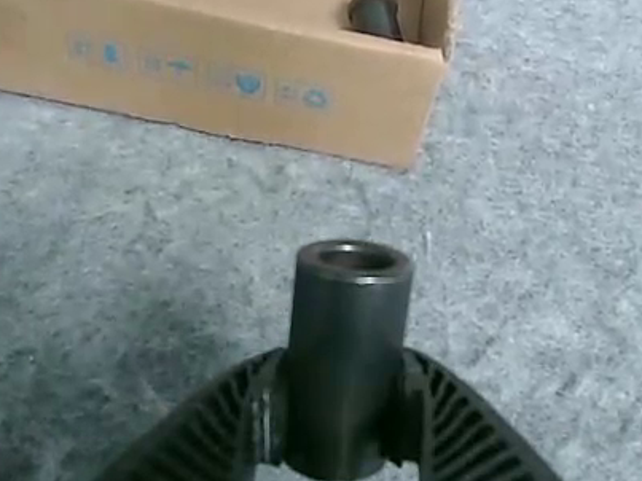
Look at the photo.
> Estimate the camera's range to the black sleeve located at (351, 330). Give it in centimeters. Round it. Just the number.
11
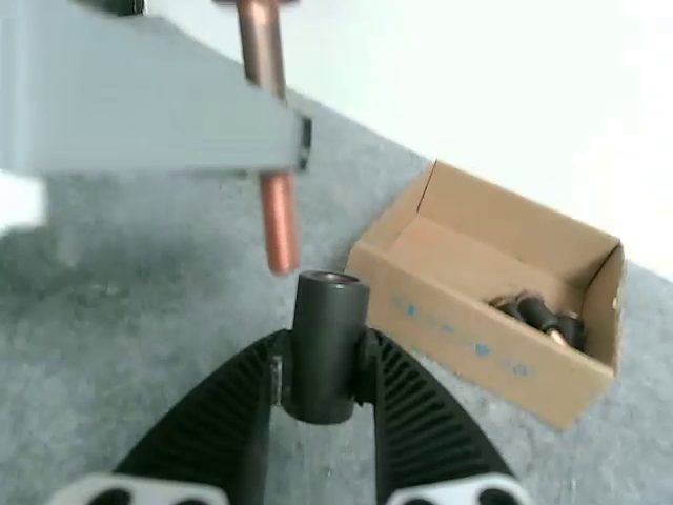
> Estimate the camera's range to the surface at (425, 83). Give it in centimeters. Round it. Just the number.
47
